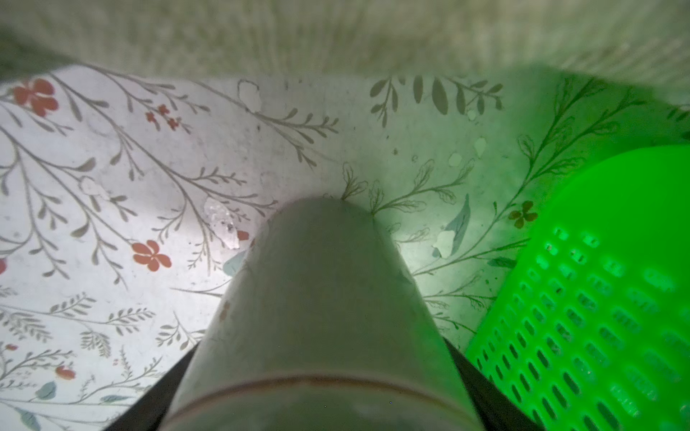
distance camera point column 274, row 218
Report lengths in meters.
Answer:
That's 0.113 meters.
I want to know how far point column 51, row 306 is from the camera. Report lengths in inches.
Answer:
Point column 51, row 306 sits about 5.4 inches away.
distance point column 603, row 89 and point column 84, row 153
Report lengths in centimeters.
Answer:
Around 21.9 centimeters.
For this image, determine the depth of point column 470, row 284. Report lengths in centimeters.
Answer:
It's roughly 13.7 centimeters from the lens.
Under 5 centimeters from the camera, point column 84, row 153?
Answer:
No
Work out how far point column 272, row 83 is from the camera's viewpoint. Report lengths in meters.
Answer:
Depth: 0.096 meters.
